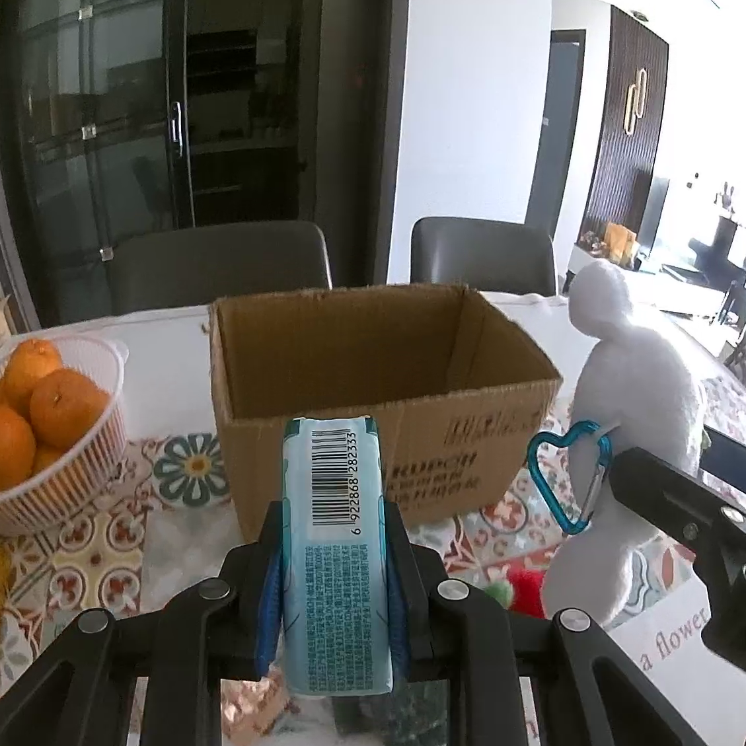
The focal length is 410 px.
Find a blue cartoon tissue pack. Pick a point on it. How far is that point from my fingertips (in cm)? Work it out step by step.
Where the fingertips would meet: at (331, 517), depth ≈ 13.1 cm
Blue cartoon tissue pack: at (335, 598), depth ≈ 8.6 cm
Forward = object depth - fingertip depth = 8.6 - 13.1 = -4.5 cm
Right of the fingertips ≈ 0.1 cm
Down from the fingertips ≈ 0.8 cm
Straight-line distance = √(forward² + right² + down²) = √((-4.5)² + 0.1² + 0.8²) = 4.6 cm
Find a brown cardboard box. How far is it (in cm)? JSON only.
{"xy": [448, 441], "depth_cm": 25.8}
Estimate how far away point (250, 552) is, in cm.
9.3
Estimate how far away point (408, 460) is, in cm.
26.1
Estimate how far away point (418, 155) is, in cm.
120.4
